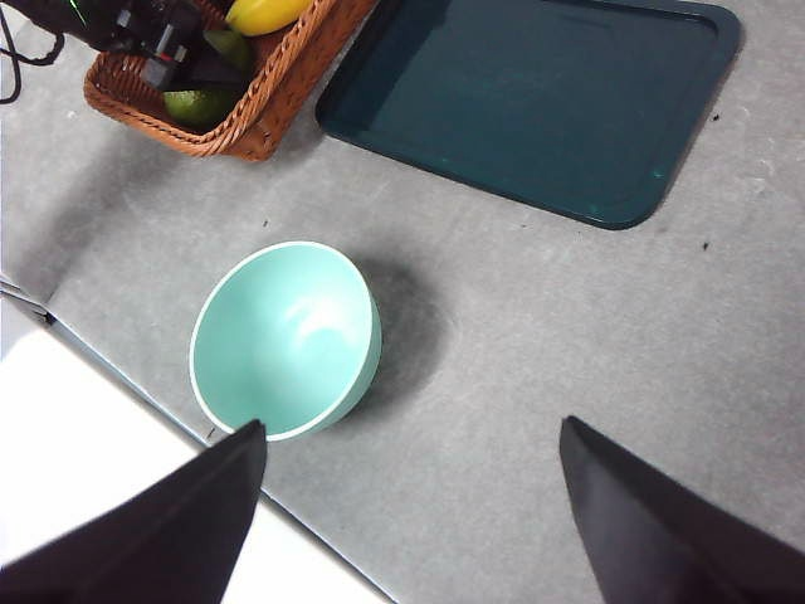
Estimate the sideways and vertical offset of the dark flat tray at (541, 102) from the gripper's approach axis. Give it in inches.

right 3.4; up 2.3

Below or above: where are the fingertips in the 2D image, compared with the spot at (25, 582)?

Above.

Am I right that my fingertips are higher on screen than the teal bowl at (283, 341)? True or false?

False.

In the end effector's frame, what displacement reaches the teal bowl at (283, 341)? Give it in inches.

left 3.4; down 3.6; forward 9.6

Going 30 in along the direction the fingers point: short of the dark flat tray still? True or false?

False.

